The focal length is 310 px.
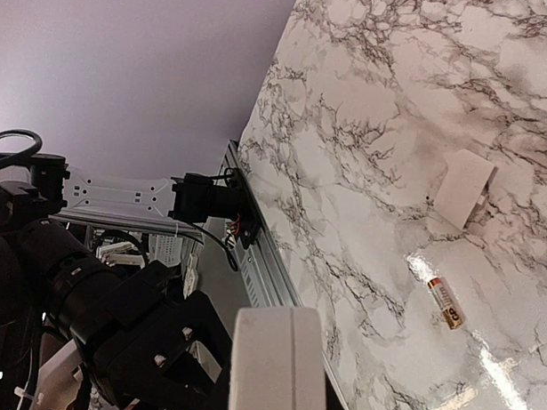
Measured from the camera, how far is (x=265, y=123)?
57.3 centimetres

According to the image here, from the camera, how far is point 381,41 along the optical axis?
30.6cm

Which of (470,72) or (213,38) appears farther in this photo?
(213,38)

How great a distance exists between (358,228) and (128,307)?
0.240 meters

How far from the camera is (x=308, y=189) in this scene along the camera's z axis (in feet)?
1.342

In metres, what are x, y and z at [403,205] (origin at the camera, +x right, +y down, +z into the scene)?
(0.118, 0.001, 0.261)

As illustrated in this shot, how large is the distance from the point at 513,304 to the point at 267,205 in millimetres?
406

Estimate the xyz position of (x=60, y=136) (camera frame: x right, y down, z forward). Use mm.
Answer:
(-509, -166, 601)

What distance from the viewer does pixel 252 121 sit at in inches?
25.31

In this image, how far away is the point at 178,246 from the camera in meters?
1.105

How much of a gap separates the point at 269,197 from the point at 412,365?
356 mm

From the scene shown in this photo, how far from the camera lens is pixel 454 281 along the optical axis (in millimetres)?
202

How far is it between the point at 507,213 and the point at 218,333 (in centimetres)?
20.2

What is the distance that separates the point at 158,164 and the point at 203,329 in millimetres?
656

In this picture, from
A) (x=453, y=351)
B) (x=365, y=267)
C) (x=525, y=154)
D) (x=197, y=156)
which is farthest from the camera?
(x=197, y=156)

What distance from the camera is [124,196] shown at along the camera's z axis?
45.9cm

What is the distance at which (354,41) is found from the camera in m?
0.352

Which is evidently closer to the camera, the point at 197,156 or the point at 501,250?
the point at 501,250

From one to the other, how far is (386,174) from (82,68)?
2.102 ft

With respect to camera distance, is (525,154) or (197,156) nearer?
(525,154)

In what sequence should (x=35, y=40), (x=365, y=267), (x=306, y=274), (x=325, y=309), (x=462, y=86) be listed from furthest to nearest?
1. (x=35, y=40)
2. (x=306, y=274)
3. (x=325, y=309)
4. (x=365, y=267)
5. (x=462, y=86)

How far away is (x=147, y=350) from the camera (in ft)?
0.402

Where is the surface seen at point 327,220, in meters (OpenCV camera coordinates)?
(0.065, 0.018, 0.362)
